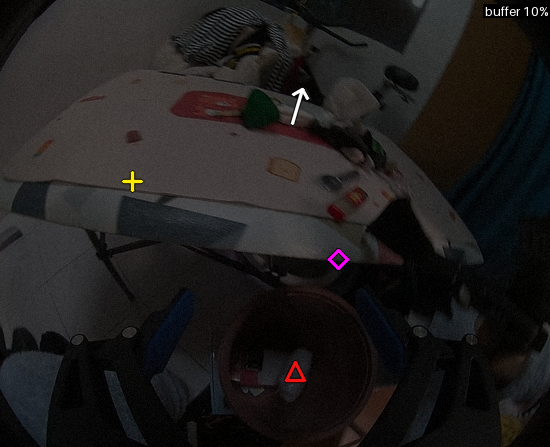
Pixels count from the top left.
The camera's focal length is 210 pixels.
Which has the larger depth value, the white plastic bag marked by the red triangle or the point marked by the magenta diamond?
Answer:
The white plastic bag marked by the red triangle
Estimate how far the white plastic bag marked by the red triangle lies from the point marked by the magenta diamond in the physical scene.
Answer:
0.336 metres
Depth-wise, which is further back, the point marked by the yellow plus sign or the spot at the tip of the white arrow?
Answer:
The spot at the tip of the white arrow
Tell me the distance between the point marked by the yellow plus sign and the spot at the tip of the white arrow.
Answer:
1.258 metres
